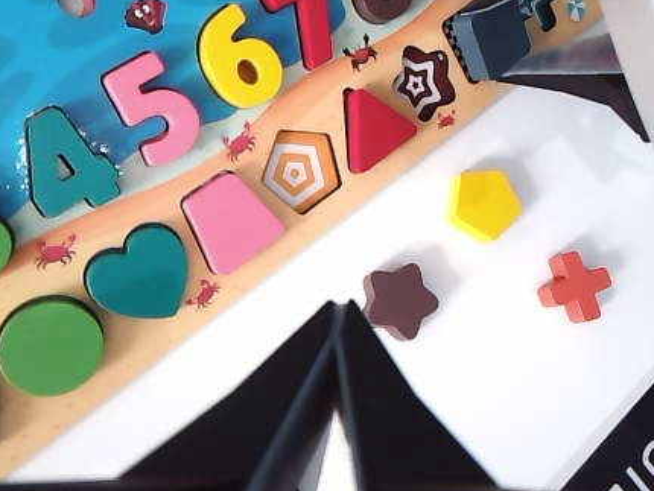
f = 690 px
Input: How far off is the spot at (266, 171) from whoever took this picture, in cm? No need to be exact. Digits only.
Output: 24
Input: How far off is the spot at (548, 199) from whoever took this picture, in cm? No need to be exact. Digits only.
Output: 29
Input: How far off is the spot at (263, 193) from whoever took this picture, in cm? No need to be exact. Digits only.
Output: 24
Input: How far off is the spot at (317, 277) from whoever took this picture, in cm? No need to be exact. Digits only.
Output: 25
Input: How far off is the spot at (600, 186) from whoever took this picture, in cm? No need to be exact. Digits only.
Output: 30
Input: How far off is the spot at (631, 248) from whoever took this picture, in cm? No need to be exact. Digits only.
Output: 31
